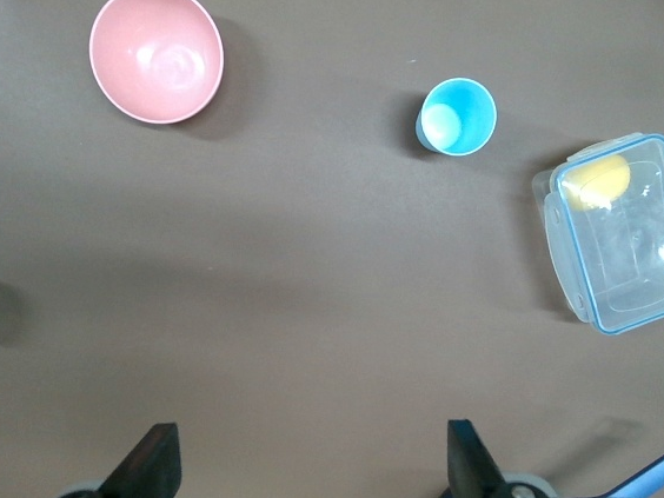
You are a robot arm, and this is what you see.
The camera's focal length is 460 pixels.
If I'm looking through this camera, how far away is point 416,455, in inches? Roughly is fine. 23 in from the camera.
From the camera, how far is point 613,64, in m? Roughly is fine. I'd say 0.53 m.
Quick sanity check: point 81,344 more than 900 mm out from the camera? Nope.
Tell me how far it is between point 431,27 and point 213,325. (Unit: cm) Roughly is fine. roughly 44 cm
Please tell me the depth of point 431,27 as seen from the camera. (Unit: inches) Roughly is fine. That's 21 in.
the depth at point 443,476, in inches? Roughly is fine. 24 in.
